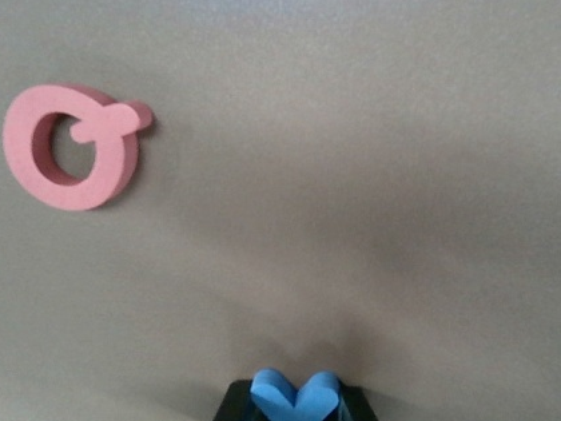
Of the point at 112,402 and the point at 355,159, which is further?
the point at 112,402

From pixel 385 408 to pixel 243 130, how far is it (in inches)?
3.55

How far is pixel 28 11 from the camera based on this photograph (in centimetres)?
13.8

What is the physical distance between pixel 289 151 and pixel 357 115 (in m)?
0.020

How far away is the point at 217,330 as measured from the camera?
6.02 inches

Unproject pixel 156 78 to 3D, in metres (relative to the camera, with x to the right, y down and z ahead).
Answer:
(-0.031, -0.033, 0.136)

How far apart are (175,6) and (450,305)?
10.5 centimetres

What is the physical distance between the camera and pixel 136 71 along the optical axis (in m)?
0.137

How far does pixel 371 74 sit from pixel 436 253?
4.9 centimetres

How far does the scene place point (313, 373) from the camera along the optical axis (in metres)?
0.151

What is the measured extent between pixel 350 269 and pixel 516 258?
0.145ft

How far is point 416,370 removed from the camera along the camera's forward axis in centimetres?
14.4

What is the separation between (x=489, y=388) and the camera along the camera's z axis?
5.58 inches

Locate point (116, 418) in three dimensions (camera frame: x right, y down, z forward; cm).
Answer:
(-5.2, 6.7, 16.8)

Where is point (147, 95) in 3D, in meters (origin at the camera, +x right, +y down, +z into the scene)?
(-0.034, -0.029, 0.138)

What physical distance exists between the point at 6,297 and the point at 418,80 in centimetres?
13.5

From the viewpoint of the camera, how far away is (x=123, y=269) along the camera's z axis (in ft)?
0.502

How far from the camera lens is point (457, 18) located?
11.9 centimetres

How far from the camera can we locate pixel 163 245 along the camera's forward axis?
14.9cm

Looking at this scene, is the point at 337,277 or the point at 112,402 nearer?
the point at 337,277
